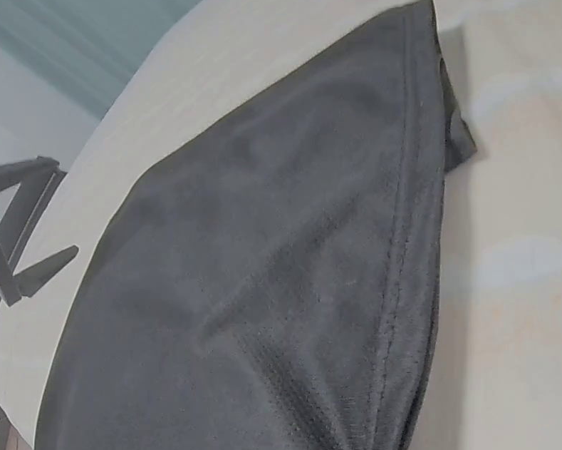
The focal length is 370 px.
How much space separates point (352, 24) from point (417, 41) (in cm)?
13.5

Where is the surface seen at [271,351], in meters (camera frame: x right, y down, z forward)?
(-0.004, 0.040, 0.115)

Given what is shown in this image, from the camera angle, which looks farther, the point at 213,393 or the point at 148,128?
the point at 148,128

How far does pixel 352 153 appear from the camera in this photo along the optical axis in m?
0.14

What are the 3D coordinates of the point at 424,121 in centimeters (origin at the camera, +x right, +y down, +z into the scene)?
(4.8, -3.7, 12.2)

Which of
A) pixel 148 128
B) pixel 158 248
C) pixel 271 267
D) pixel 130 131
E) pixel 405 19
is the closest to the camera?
pixel 271 267

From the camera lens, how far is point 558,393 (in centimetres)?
6.5

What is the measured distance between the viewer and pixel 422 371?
0.08 metres

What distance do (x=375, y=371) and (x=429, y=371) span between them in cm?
1.5

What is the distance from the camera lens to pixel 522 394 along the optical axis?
0.07m

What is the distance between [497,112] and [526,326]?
86 mm

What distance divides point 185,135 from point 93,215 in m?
0.22

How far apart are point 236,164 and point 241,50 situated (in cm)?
27.7

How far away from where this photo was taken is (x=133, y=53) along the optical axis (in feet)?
6.70

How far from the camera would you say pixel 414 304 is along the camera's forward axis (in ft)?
0.31

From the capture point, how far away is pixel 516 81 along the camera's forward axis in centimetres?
12.6

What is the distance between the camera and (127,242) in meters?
0.25

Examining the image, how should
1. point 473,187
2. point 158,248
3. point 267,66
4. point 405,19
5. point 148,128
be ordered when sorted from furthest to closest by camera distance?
point 148,128 → point 267,66 → point 158,248 → point 405,19 → point 473,187

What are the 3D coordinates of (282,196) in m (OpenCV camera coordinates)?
(0.001, -0.012, 0.157)

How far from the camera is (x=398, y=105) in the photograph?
0.447 feet

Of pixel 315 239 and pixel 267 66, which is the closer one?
pixel 315 239

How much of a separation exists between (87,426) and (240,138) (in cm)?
17.2
